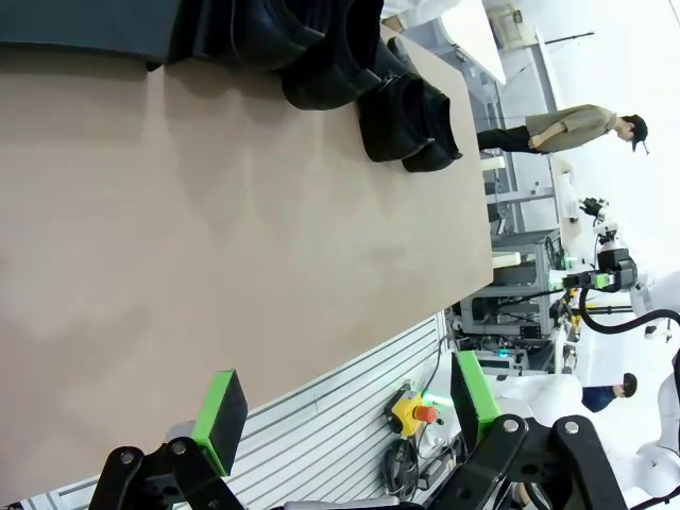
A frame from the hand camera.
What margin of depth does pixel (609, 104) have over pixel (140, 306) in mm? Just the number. 2625
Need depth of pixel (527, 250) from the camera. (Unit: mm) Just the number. 2362
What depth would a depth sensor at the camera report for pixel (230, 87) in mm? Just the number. 412
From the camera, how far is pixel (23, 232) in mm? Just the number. 245
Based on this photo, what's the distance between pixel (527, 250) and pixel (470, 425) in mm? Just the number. 2552
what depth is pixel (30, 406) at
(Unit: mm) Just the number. 235
